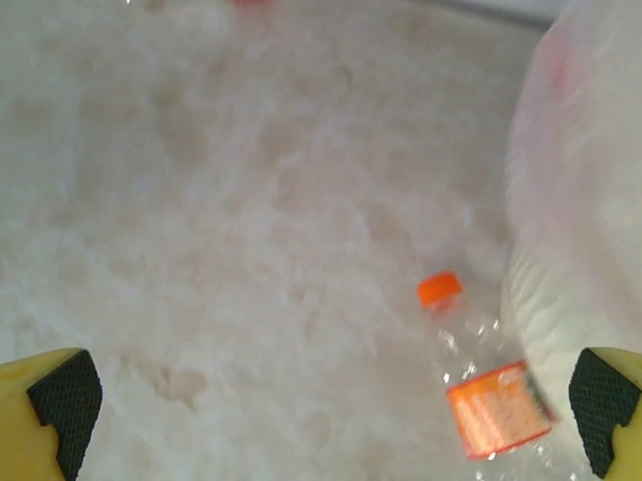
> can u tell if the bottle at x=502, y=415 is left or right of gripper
right
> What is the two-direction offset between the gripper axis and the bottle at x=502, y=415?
9.8 cm right / 16.7 cm down
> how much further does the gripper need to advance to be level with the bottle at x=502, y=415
12.6 cm
